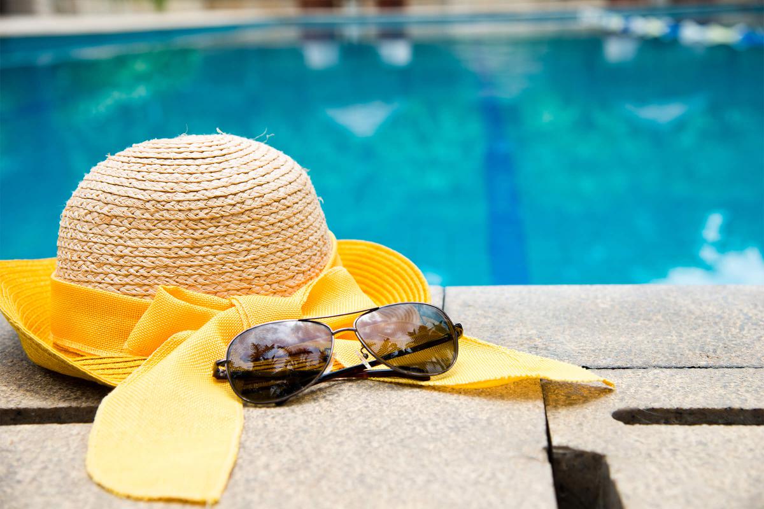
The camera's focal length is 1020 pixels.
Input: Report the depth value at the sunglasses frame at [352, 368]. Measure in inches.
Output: Close to 23.0 in.
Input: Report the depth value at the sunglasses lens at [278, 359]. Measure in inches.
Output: Close to 22.4 in.
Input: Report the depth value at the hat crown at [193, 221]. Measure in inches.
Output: Close to 24.1 in.
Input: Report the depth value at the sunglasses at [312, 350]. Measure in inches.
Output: Close to 22.7 in.
